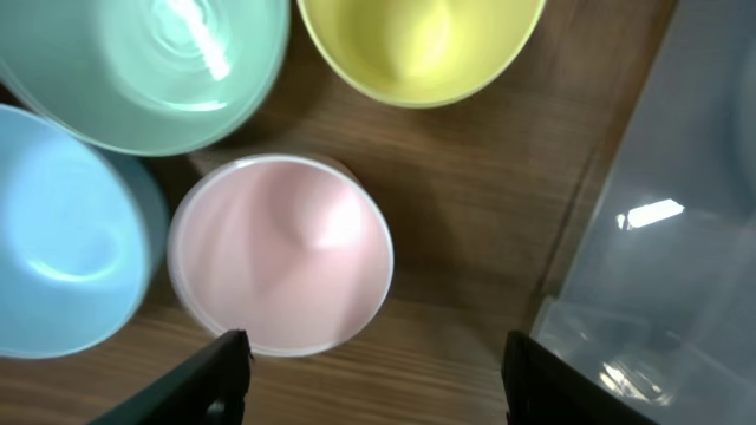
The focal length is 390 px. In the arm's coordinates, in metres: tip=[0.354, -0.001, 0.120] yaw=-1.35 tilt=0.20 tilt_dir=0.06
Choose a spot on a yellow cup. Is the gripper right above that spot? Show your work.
Yellow cup: at (418, 52)
Where the gripper would land: (372, 268)
Offset right in the picture ≈ 0.024 m
Offset up in the picture ≈ 0.086 m
Picture right, in the arm's axes = (cos(yaw), sin(yaw)) = (cos(-1.35), sin(-1.35)) = (0.219, -0.976)
Picture up, in the arm's axes = (-sin(yaw), cos(yaw)) = (0.976, 0.219)
Move = offset right × picture right + offset up × picture up = 0.024 × (0.219, -0.976) + 0.086 × (0.976, 0.219) = (0.089, -0.005) m
Target = tip + move = (0.354, -0.001) + (0.089, -0.005) = (0.443, -0.006) m
Distance to move = √(0.089² + (-0.005)²) = 0.089 m
Lined up (within 0.02 m)? 0.089 ≥ 0.02, so no
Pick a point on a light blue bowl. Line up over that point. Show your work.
Light blue bowl: at (83, 204)
Where the gripper would land: (372, 268)
Offset right in the picture ≈ -0.155 m
Offset up in the picture ≈ 0.008 m
Picture right, in the arm's axes = (cos(yaw), sin(yaw)) = (cos(-1.35), sin(-1.35)) = (0.219, -0.976)
Picture up, in the arm's axes = (-sin(yaw), cos(yaw)) = (0.976, 0.219)
Move = offset right × picture right + offset up × picture up = -0.155 × (0.219, -0.976) + 0.008 × (0.976, 0.219) = (-0.026, 0.153) m
Target = tip + move = (0.354, -0.001) + (-0.026, 0.153) = (0.328, 0.152) m
Distance to move = √((-0.026)² + 0.153²) = 0.155 m
Lined up to begin with (within 0.02 m)? 0.155 ≥ 0.02, so no
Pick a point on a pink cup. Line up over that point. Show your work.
Pink cup: at (281, 253)
Where the gripper would land: (372, 268)
Offset right in the picture ≈ -0.048 m
Offset up in the picture ≈ -0.017 m (measured parallel to the ground, though from here the point appears above the landing spot)
Picture right, in the arm's axes = (cos(yaw), sin(yaw)) = (cos(-1.35), sin(-1.35)) = (0.219, -0.976)
Picture up, in the arm's axes = (-sin(yaw), cos(yaw)) = (0.976, 0.219)
Move = offset right × picture right + offset up × picture up = -0.048 × (0.219, -0.976) + (-0.017) × (0.976, 0.219) = (-0.027, 0.043) m
Target = tip + move = (0.354, -0.001) + (-0.027, 0.043) = (0.327, 0.042) m
Distance to move = √((-0.027)² + 0.043²) = 0.051 m
Lined up to begin with (within 0.02 m)? 0.051 ≥ 0.02, so no
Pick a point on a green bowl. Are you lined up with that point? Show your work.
Green bowl: at (148, 72)
Where the gripper would land: (372, 268)
Offset right in the picture ≈ -0.111 m
Offset up in the picture ≈ 0.075 m
Picture right, in the arm's axes = (cos(yaw), sin(yaw)) = (cos(-1.35), sin(-1.35)) = (0.219, -0.976)
Picture up, in the arm's axes = (-sin(yaw), cos(yaw)) = (0.976, 0.219)
Move = offset right × picture right + offset up × picture up = -0.111 × (0.219, -0.976) + 0.075 × (0.976, 0.219) = (0.049, 0.125) m
Target = tip + move = (0.354, -0.001) + (0.049, 0.125) = (0.403, 0.124) m
Distance to move = √(0.049² + 0.125²) = 0.134 m
Lined up (within 0.02 m)? 0.134 ≥ 0.02, so no
